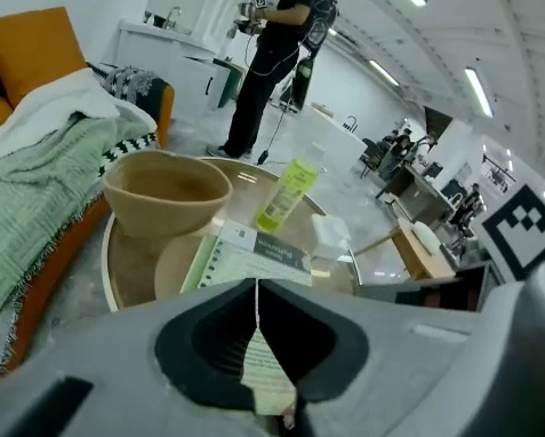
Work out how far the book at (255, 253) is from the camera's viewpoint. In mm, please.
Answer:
approximately 267 mm
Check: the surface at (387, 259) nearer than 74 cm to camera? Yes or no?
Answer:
no
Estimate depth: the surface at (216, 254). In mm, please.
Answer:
approximately 233 mm
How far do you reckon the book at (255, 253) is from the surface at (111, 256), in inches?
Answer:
approximately 9.0 in
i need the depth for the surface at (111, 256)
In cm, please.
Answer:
approximately 20.4 cm
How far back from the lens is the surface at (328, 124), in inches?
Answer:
approximately 98.1 in
